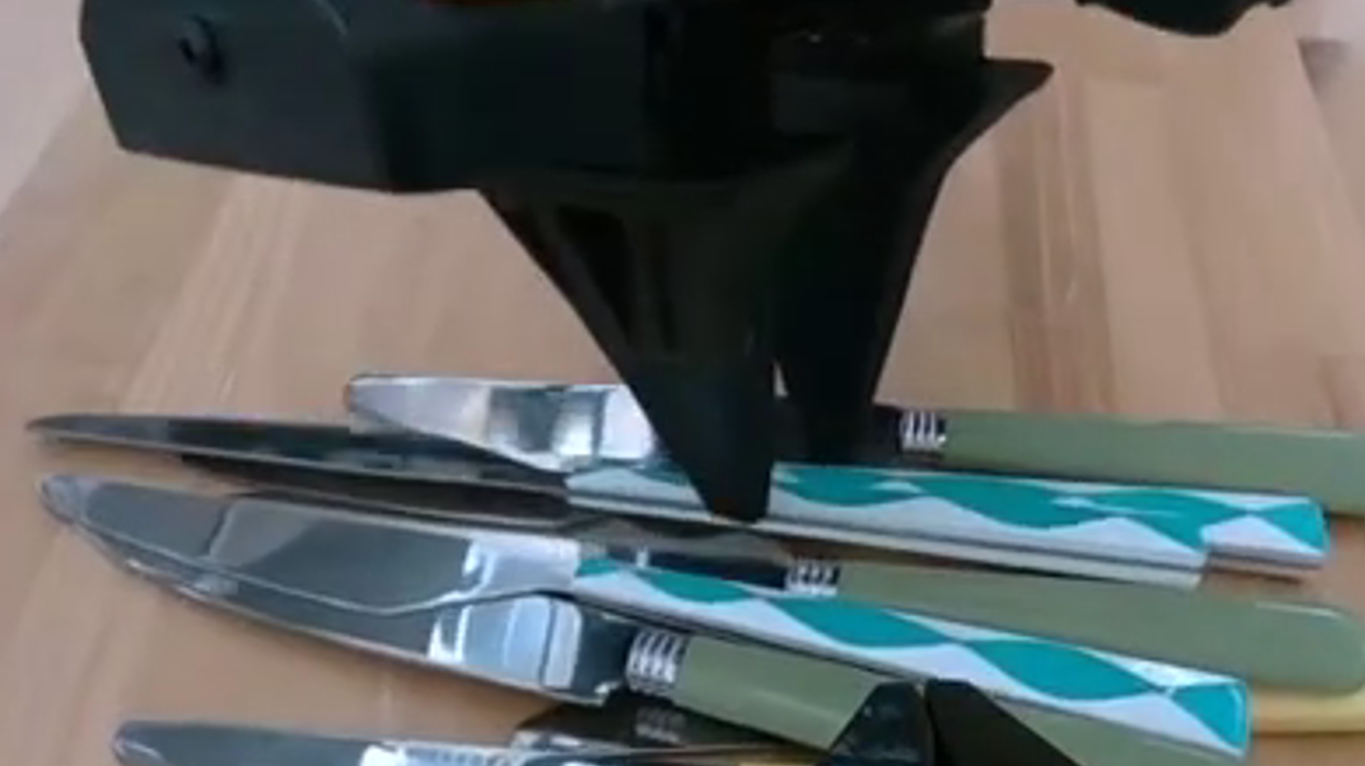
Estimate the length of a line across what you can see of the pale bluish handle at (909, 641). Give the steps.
Real size ≈ 12.2 cm
Edge pixels: (584, 566), (1248, 720)
Apparent size = √((1248 − 584)² + (720 − 566)²) = 682 px
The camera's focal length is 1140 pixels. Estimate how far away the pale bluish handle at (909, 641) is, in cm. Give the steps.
Distance = focal length × real size / apparent size = 1140 × 12.2 / 682 = 20.4 cm
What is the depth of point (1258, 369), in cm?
26.4
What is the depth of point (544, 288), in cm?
26.0
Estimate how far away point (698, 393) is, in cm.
17.7
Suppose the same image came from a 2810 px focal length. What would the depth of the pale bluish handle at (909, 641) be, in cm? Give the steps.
Distance = focal length × real size / apparent size = 2810 × 12.2 / 682 = 50.3 cm
